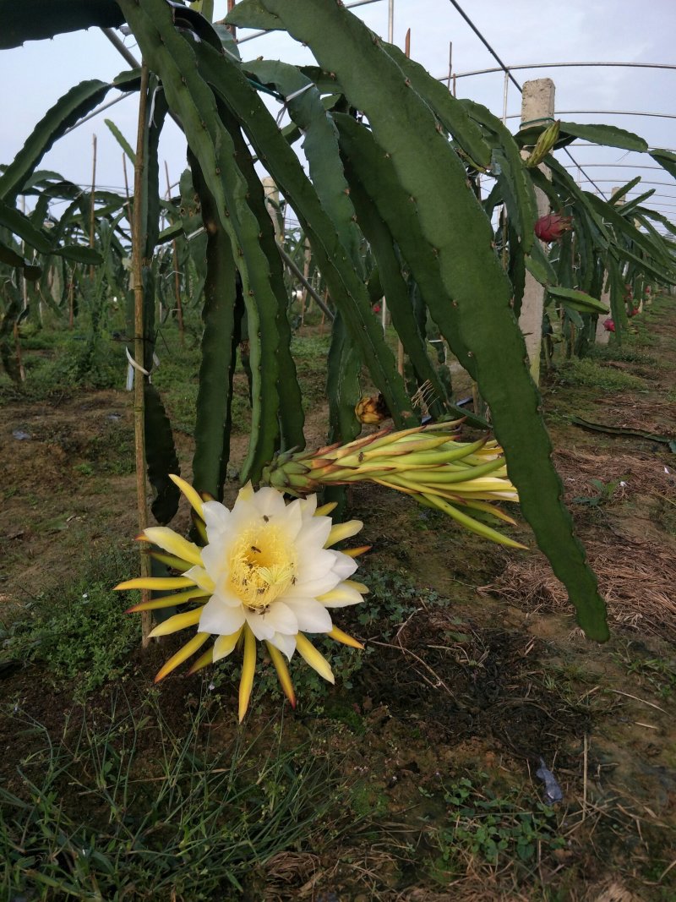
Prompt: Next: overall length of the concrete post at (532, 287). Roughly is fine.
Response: approximately 1.4 m

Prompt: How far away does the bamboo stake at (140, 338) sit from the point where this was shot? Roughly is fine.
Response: approximately 1.5 m

